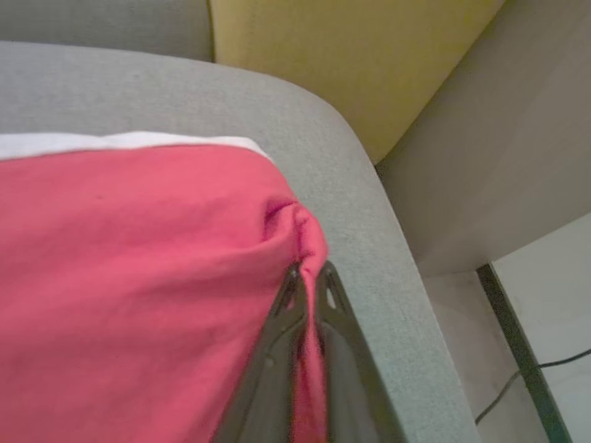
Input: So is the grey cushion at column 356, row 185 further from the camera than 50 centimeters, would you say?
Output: no
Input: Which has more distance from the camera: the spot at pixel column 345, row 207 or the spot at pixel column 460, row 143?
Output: the spot at pixel column 460, row 143
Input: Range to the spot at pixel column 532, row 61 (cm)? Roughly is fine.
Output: 33 centimeters
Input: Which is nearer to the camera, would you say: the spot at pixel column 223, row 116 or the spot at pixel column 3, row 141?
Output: the spot at pixel column 3, row 141
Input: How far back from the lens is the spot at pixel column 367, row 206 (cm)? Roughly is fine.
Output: 24 centimeters
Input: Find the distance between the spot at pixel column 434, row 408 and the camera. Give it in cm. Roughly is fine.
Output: 16 centimeters
